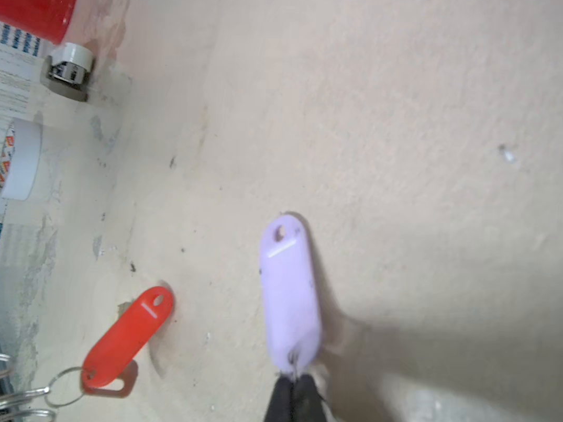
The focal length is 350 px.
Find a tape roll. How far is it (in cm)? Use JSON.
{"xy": [20, 161], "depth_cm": 39.9}
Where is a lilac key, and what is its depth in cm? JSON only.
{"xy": [289, 289], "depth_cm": 11.9}
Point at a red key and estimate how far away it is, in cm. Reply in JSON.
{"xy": [127, 336], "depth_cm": 16.5}
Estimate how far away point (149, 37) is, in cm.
23.8
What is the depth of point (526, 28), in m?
0.085
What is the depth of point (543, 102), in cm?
8.1
